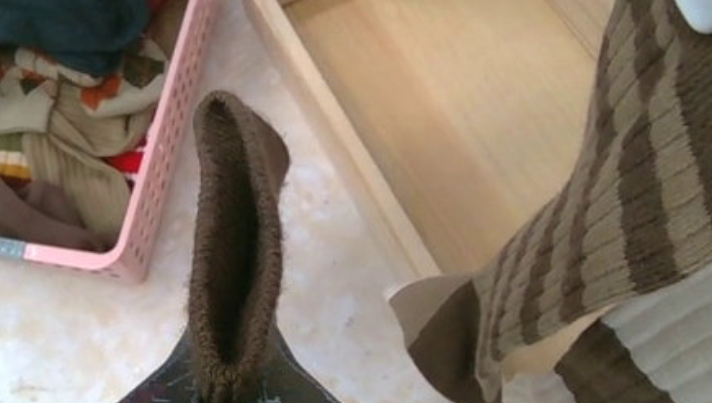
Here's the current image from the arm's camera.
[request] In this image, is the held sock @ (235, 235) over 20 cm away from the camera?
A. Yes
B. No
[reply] B
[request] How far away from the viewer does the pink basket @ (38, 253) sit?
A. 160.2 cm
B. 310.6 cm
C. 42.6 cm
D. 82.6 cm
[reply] C
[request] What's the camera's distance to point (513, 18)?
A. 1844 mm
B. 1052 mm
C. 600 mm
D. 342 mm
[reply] C
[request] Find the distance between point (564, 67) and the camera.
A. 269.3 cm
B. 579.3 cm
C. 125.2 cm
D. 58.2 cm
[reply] D
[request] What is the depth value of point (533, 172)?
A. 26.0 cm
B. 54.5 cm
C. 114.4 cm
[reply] B
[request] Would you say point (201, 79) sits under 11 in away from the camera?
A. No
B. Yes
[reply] A
